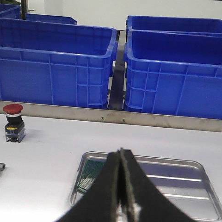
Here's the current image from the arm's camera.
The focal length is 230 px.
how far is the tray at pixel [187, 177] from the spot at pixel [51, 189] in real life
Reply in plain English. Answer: Straight line: 0.243 meters.
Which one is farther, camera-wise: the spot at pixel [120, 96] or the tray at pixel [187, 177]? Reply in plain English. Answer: The spot at pixel [120, 96] is further.
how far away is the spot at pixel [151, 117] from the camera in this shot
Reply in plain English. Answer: The camera is 0.604 meters from the spot at pixel [151, 117].
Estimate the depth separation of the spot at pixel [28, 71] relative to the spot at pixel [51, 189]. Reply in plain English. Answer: Depth difference is 0.193 meters.
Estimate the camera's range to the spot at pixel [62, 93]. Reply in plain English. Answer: The depth is 0.601 meters.
